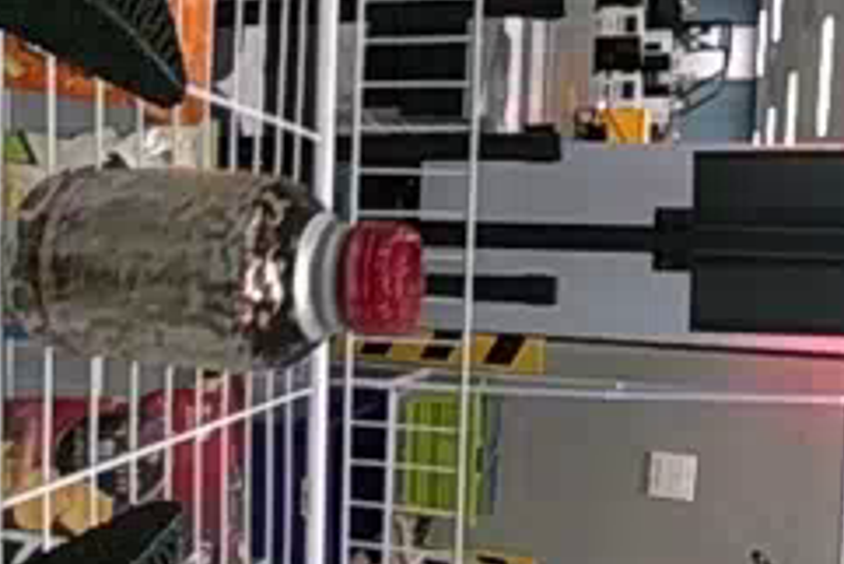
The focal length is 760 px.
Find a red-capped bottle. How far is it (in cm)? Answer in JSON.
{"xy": [176, 267], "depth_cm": 22.5}
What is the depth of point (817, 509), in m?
1.95
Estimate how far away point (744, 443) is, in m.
1.99
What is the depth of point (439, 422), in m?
1.87
